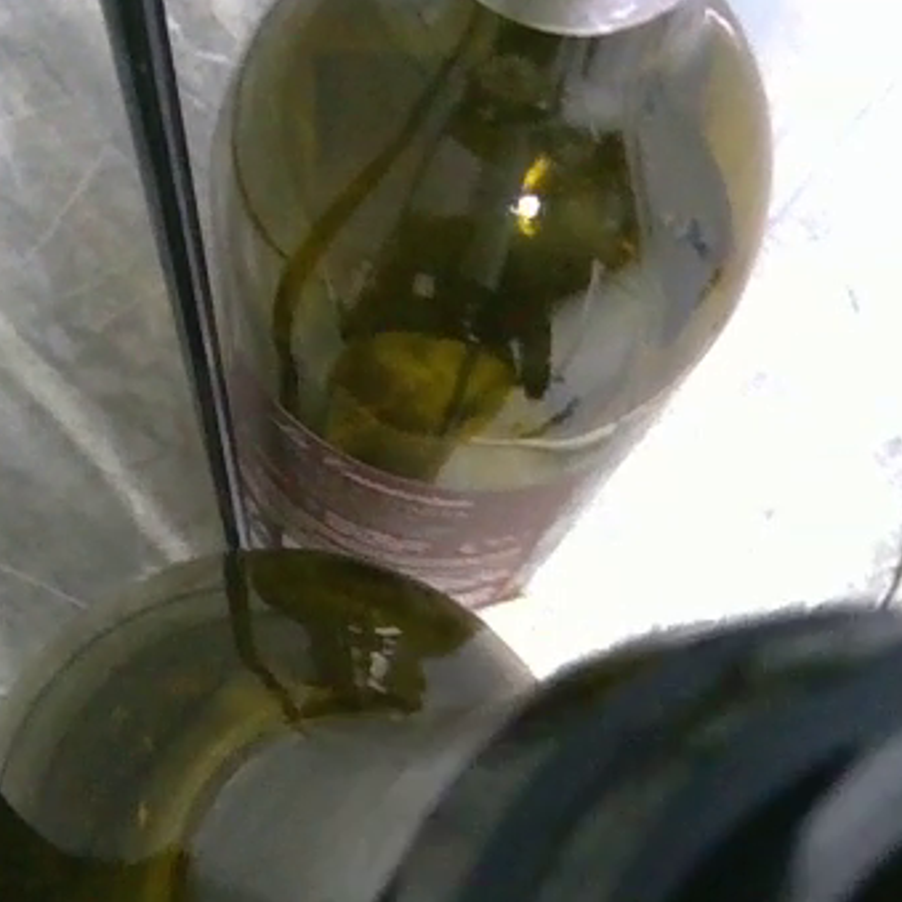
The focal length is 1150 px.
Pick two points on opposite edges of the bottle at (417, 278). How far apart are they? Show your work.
Actual size: about 7.3 cm
Endpoints: (214, 278), (746, 278)
Apparent size = 746 - 214 = 532 px
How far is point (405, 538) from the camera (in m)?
0.182
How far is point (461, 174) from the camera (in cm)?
13.1
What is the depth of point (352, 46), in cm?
13.1
